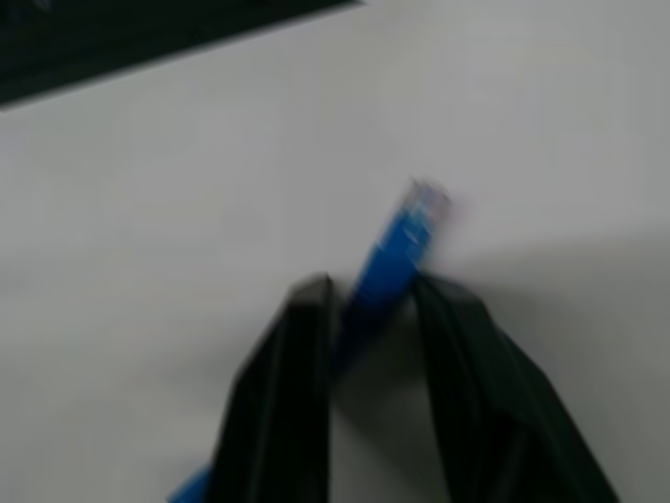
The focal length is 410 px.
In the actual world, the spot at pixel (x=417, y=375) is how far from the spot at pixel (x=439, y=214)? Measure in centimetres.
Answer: 4.3 cm.
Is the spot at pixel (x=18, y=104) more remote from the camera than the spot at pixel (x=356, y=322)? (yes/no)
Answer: Yes.
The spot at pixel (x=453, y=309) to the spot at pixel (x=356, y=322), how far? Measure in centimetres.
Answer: 3.1 cm.
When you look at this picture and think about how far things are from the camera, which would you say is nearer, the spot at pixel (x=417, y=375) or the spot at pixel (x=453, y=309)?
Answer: The spot at pixel (x=453, y=309).
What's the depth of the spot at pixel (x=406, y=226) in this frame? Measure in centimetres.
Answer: 10.6 cm.
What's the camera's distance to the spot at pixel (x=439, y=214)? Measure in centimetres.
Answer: 11.1 cm.
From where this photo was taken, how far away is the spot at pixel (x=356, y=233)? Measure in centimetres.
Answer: 11.5 cm.
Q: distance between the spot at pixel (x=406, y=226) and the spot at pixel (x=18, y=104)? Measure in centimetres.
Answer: 16.6 cm.
